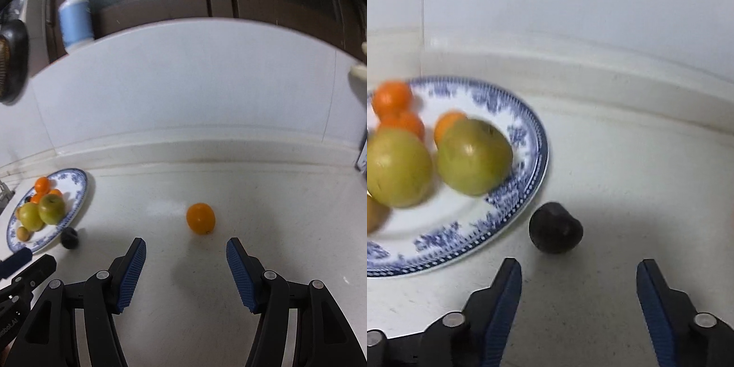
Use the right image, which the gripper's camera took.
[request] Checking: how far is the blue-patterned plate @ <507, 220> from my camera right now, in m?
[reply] about 0.166 meters
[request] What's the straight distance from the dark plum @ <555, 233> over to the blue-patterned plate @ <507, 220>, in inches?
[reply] about 1.2 inches
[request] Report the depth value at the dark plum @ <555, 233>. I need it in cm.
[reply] about 15.7 centimeters
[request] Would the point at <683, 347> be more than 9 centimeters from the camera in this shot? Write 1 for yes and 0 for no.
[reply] 0
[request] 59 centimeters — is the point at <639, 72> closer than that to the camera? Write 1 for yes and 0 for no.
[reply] 1
